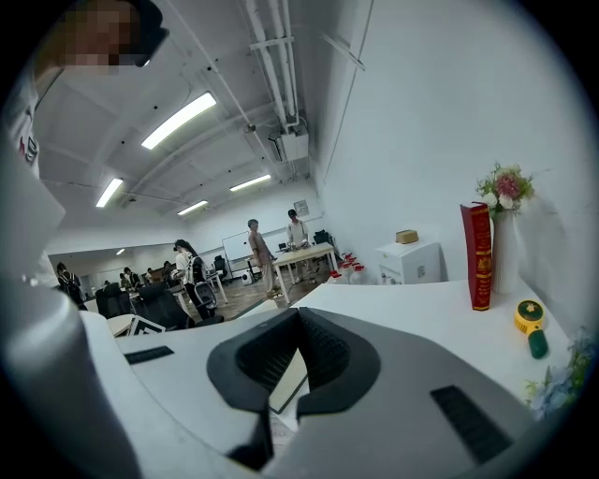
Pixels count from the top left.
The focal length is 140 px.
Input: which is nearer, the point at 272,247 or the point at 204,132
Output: the point at 204,132
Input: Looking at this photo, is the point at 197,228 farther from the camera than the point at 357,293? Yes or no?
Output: yes
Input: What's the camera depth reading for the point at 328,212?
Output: 4.14m
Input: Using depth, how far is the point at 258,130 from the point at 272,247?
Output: 3.90m
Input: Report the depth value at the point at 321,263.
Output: 4.57m
